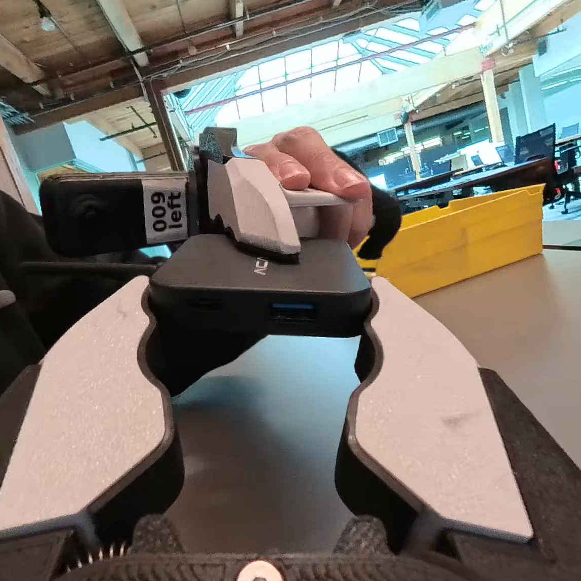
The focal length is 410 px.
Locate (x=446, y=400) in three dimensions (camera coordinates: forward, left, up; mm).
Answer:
(83, -31, -22)

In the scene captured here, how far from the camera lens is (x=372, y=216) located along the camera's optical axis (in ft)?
0.765

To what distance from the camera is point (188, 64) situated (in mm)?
4989

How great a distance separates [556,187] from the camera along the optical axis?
12.357 ft

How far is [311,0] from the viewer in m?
4.901

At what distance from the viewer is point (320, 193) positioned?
0.532ft

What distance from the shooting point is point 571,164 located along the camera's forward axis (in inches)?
190.02

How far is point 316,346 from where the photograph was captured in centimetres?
51.2

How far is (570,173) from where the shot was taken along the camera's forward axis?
4.592 meters

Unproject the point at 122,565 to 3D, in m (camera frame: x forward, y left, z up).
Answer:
(0.049, 0.022, -0.035)

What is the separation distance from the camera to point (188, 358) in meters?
0.366
